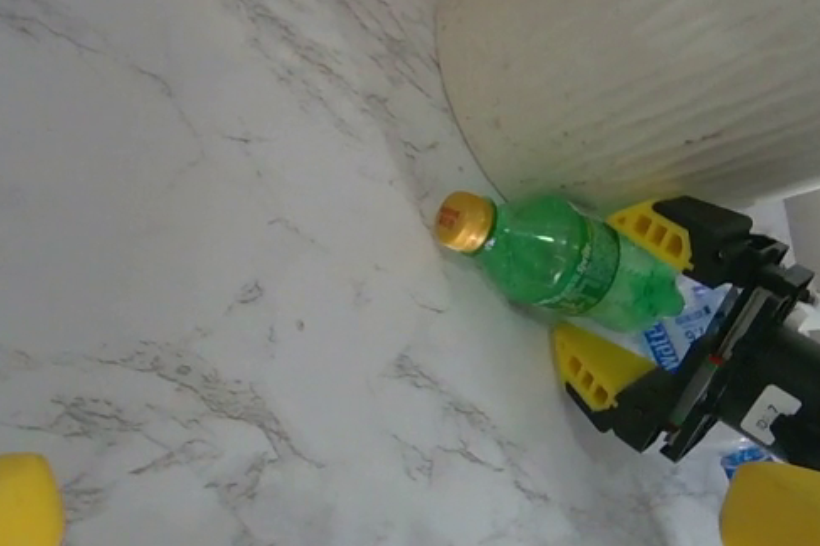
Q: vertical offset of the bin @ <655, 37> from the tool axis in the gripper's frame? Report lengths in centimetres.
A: Up 2.5 cm
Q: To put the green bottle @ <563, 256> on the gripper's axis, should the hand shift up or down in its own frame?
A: Down
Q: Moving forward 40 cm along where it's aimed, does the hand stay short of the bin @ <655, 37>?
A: No
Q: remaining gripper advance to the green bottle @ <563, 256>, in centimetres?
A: Around 23.9 cm
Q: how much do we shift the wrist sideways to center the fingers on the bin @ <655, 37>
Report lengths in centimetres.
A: Right 11.8 cm
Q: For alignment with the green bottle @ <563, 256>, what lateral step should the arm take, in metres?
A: Right 0.088 m
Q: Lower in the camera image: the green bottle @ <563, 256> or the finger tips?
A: The finger tips
